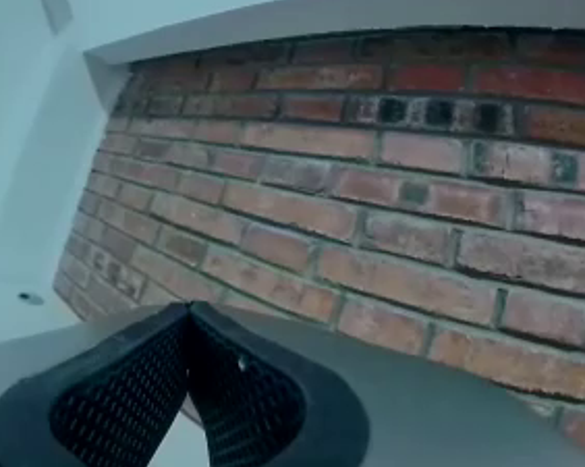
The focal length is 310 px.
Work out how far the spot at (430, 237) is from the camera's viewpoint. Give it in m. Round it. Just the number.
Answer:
0.42
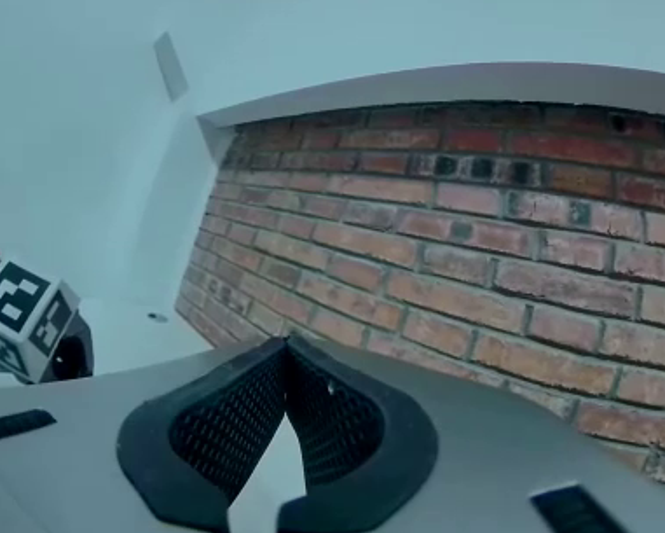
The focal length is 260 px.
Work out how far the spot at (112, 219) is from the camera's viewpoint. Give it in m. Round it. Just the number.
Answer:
0.65
